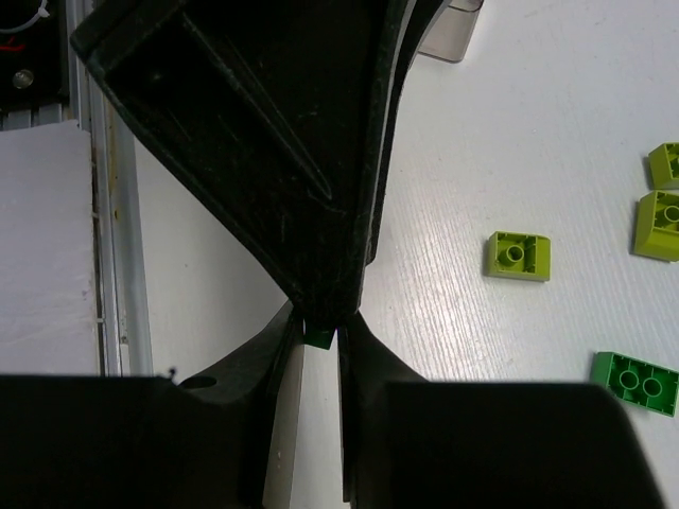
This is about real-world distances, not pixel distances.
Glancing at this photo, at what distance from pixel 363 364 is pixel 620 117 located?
15.30 inches

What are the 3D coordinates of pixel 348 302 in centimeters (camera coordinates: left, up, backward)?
(-0.2, -1.1, -11.1)

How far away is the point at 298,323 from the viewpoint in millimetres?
121

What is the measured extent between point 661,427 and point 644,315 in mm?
82

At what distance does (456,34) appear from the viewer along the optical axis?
38.3 cm

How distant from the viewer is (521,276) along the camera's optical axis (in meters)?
0.319

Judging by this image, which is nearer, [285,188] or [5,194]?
[285,188]

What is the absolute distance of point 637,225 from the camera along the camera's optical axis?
33.6cm

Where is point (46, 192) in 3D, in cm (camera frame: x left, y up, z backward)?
(26.3, 6.1, -36.8)

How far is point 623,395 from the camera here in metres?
0.291

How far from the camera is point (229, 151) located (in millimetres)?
97

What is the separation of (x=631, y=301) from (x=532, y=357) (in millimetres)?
92

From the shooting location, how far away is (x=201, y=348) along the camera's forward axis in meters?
0.334

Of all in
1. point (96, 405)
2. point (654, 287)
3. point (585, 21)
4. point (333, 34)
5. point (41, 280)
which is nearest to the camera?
point (96, 405)

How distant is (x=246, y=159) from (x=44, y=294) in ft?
1.122

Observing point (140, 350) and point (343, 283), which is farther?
point (140, 350)

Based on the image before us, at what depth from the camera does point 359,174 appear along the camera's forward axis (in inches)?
3.89
